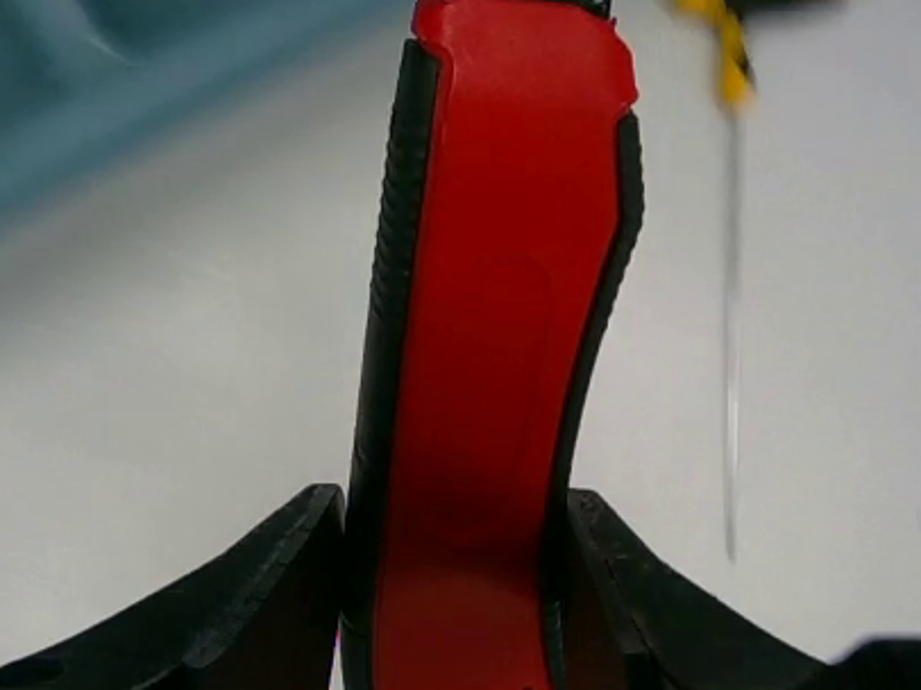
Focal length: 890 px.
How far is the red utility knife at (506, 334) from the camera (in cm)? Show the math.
True size ≈ 3.0 cm
Opposite edges: (369, 318), (598, 346)
Size in the image = √((598 - 369)² + (346 - 318)²) = 231 px
Depth = focal length × true size / size in the image = 890 × 3.0 / 231 = 11.6 cm
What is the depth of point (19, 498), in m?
0.32
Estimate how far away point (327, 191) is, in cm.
32.5
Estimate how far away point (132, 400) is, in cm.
32.1
